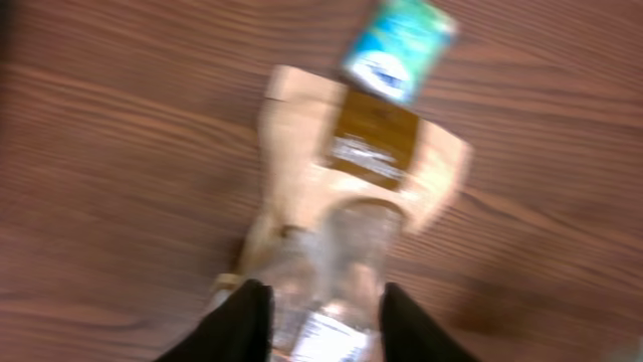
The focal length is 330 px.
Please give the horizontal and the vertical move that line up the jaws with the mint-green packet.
5.9 centimeters to the right; 6.1 centimeters up
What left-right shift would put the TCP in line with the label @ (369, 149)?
3.2 centimeters to the right
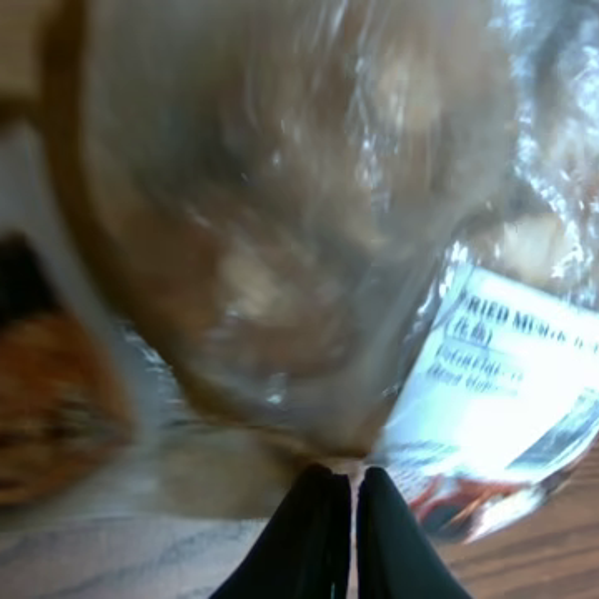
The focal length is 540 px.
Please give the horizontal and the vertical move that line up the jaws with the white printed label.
3.9 centimeters to the right; 1.0 centimeters up
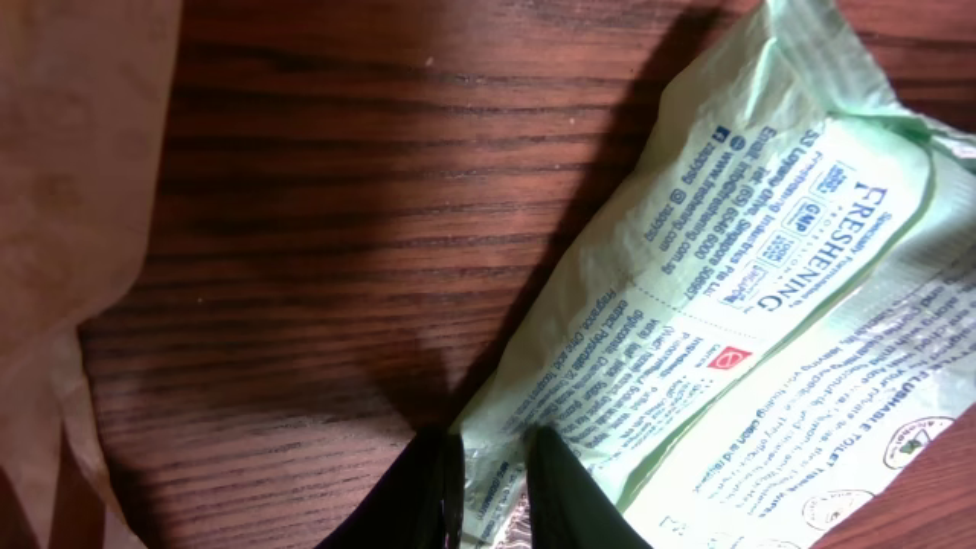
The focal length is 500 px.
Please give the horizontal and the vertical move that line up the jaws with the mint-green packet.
4.6 centimeters to the right; 1.9 centimeters up
